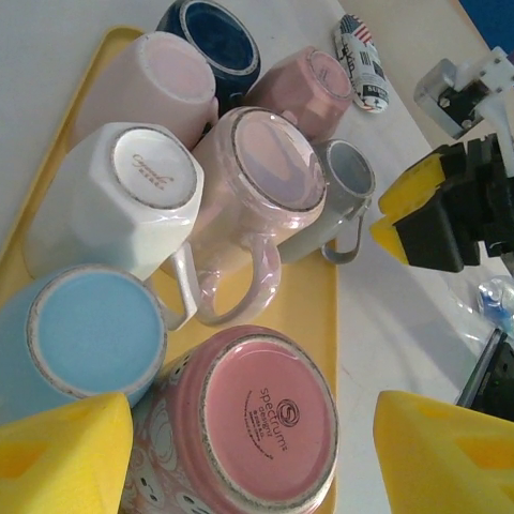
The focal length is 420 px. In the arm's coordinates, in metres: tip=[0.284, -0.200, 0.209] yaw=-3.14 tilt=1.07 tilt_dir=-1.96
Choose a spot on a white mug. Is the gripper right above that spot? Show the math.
White mug: pixel (144, 177)
Going straight down, the gripper lands at: (61, 455)
Gap right in the picture ≈ -0.008 m (as if seen from straight overhead; perspective puts the point's pixel right of the landing spot)
Gap up in the picture ≈ 0.118 m
Picture right, in the arm's axes = (cos(yaw), sin(yaw)) = (cos(-3.14), sin(-3.14)) = (-1.000, -0.002)
Picture up, in the arm's axes = (-sin(yaw), cos(yaw)) = (0.002, -1.000)
Move = gap right · picture right + gap up · picture up = -0.008 · (-1.000, -0.002) + 0.118 · (0.002, -1.000) = (0.008, -0.118) m
New position = tip + move = (0.284, -0.200) + (0.008, -0.118) = (0.292, -0.318) m
Length of the move = √(0.008² + (-0.118)²) = 0.118 m
Lined up (within 0.02 m)? 0.118 ≥ 0.02, so no
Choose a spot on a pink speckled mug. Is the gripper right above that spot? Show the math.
Pink speckled mug: pixel (256, 423)
Going straight down, the gripper lands at: (61, 455)
Gap right in the picture ≈ 0.054 m
Gap up in the picture ≈ 0.009 m
Picture right, in the arm's axes = (cos(yaw), sin(yaw)) = (cos(-3.14), sin(-3.14)) = (-1.000, -0.002)
Picture up, in the arm's axes = (-sin(yaw), cos(yaw)) = (0.002, -1.000)
Move = gap right · picture right + gap up · picture up = 0.054 · (-1.000, -0.002) + 0.009 · (0.002, -1.000) = (-0.054, -0.009) m
New position = tip + move = (0.284, -0.200) + (-0.054, -0.009) = (0.230, -0.209) m
Length of the move = √((-0.054)² + (-0.009)²) = 0.055 m
Lined up (within 0.02 m)? 0.055 ≥ 0.02, so no
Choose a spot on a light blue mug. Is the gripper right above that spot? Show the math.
Light blue mug: pixel (94, 338)
Going straight down, the gripper lands at: (61, 455)
Gap right in the picture ≈ -0.017 m (as if seen from straight overhead; perspective puts the point's pixel right of the landing spot)
Gap up in the picture ≈ 0.038 m
Picture right, in the arm's axes = (cos(yaw), sin(yaw)) = (cos(-3.14), sin(-3.14)) = (-1.000, -0.002)
Picture up, in the arm's axes = (-sin(yaw), cos(yaw)) = (0.002, -1.000)
Move = gap right · picture right + gap up · picture up = -0.017 · (-1.000, -0.002) + 0.038 · (0.002, -1.000) = (0.017, -0.038) m
New position = tip + move = (0.284, -0.200) + (0.017, -0.038) = (0.301, -0.238) m
Length of the move = √(0.017² + (-0.038)²) = 0.042 m
Lined up (within 0.02 m)? 0.042 ≥ 0.02, so no
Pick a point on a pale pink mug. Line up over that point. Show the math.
Pale pink mug: pixel (271, 160)
Going straight down, the gripper lands at: (61, 455)
Gap right in the picture ≈ 0.065 m
Gap up in the picture ≈ 0.158 m
Picture right, in the arm's axes = (cos(yaw), sin(yaw)) = (cos(-3.14), sin(-3.14)) = (-1.000, -0.002)
Picture up, in the arm's axes = (-sin(yaw), cos(yaw)) = (0.002, -1.000)
Move = gap right · picture right + gap up · picture up = 0.065 · (-1.000, -0.002) + 0.158 · (0.002, -1.000) = (-0.065, -0.158) m
New position = tip + move = (0.284, -0.200) + (-0.065, -0.158) = (0.219, -0.358) m
Length of the move = √((-0.065)² + (-0.158)²) = 0.171 m
Lined up before moving (within 0.02 m)? 0.171 ≥ 0.02, so no
